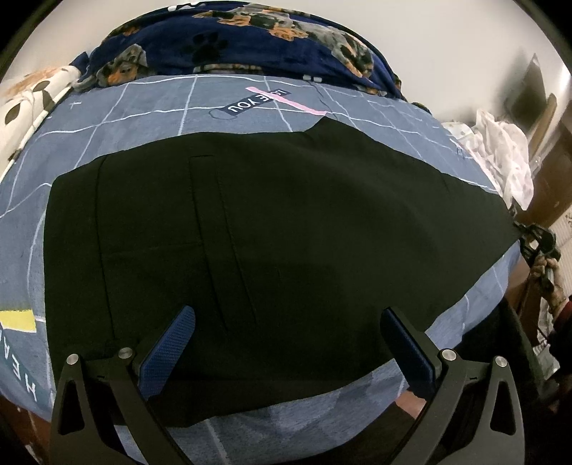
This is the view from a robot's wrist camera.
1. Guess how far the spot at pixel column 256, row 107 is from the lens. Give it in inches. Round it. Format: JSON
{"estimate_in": 10}
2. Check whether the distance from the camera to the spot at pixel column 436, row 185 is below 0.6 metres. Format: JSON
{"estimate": true}
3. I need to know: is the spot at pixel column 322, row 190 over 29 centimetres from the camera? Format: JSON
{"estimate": false}
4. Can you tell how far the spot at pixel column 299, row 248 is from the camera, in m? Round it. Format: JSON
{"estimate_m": 0.13}
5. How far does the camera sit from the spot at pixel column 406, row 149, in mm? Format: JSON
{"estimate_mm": 309}
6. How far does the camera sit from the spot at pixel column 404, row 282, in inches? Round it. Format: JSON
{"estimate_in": 6}
